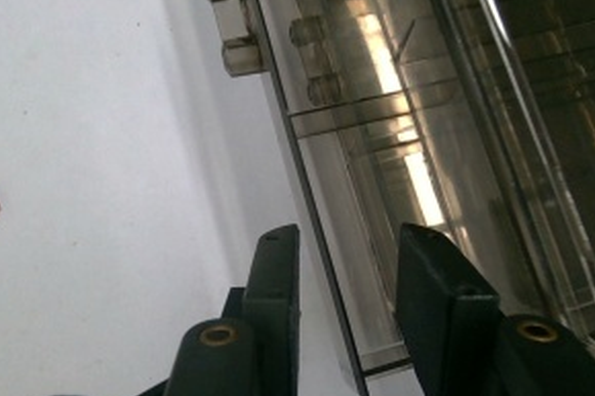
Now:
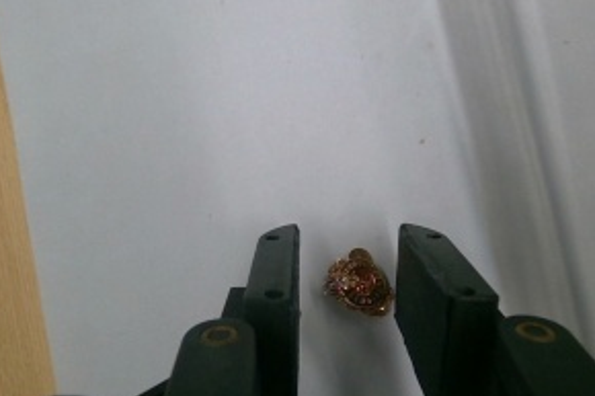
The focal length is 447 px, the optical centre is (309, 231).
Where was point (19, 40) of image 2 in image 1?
out of view
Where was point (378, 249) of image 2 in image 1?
out of view
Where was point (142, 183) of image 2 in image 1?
out of view
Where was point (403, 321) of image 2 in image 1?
on the gripper
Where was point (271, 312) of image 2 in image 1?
on the gripper
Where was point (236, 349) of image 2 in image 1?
on the gripper
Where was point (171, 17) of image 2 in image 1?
out of view
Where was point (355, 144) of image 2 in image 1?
out of view
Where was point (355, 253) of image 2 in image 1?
out of view
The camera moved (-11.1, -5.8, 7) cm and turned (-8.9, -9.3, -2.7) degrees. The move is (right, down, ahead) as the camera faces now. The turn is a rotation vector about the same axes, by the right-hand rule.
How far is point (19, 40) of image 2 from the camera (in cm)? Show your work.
In image 1: out of view, so can't triangulate
Estimated depth ≈ 12.6 cm
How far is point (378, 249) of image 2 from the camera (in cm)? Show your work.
In image 1: out of view, so can't triangulate
Estimated depth ≈ 11.5 cm
